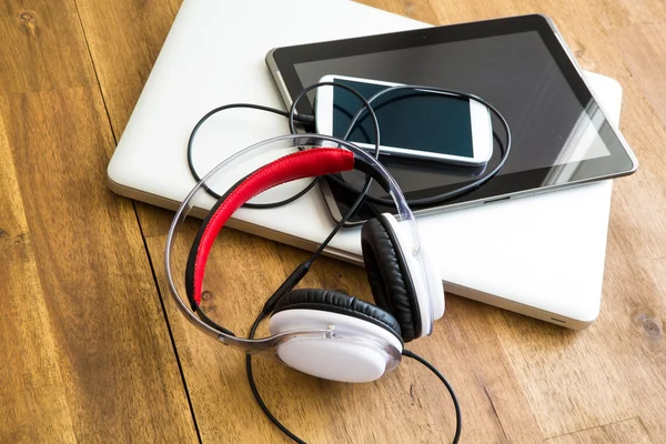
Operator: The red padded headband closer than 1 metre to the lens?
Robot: Yes.
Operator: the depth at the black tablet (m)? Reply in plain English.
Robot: 0.879 metres from the camera.
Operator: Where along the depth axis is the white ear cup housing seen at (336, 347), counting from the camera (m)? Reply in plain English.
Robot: About 0.694 metres from the camera.
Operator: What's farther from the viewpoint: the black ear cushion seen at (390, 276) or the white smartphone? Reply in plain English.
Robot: I'd go with the white smartphone.
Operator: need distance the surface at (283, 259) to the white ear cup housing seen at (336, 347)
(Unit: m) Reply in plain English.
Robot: About 0.130 metres apart.
